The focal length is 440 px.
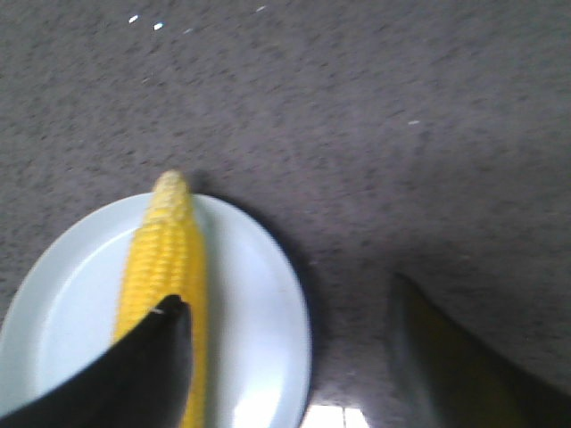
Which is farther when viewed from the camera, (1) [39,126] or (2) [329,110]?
(1) [39,126]

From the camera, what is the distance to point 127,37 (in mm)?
320

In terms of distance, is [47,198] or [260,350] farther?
[47,198]

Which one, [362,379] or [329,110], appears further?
[329,110]

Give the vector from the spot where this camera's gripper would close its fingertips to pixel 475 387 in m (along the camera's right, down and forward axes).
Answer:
(0.028, -0.003, -0.046)

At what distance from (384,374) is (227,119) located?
0.177 meters

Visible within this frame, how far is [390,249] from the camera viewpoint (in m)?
0.244

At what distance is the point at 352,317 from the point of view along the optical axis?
24.0 centimetres

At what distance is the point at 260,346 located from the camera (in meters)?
0.243

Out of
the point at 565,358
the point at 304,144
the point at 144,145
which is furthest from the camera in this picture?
the point at 144,145

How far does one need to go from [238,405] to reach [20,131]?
24.4 cm

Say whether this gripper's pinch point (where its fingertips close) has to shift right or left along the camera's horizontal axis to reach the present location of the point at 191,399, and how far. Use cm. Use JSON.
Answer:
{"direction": "left", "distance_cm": 4.7}

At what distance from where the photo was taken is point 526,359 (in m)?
0.218

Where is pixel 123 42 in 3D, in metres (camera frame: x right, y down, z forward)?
(-0.115, -0.116, 0.319)

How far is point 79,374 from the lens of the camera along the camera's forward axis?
0.078 meters

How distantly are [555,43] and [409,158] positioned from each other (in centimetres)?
10.6

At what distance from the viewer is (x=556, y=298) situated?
22.2 cm

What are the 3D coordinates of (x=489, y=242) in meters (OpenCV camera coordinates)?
(0.110, 0.020, 0.235)

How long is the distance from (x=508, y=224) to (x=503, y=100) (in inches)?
2.83

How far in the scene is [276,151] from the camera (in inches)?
10.75

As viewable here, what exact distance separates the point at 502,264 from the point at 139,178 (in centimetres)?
22.1

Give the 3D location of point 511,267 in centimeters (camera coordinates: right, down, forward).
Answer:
(11.9, 3.3, 23.0)

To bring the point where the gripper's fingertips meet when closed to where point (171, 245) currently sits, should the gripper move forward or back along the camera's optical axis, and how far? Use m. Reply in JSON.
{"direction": "forward", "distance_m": 0.107}

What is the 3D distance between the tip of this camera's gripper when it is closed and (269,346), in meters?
0.133

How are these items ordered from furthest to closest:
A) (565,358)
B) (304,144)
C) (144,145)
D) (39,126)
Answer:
1. (39,126)
2. (144,145)
3. (304,144)
4. (565,358)

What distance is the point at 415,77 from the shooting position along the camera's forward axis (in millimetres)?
266
